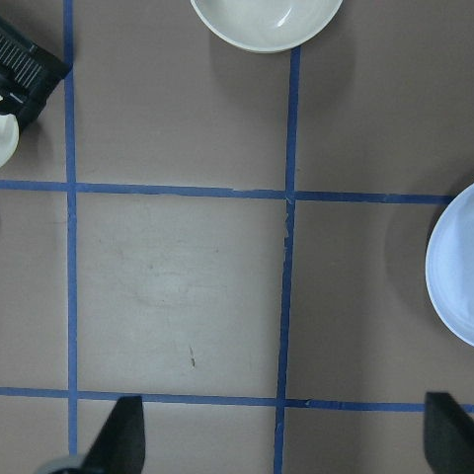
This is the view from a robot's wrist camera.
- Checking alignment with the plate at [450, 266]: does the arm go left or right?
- right
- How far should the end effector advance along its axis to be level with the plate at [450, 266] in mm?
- 349 millimetres
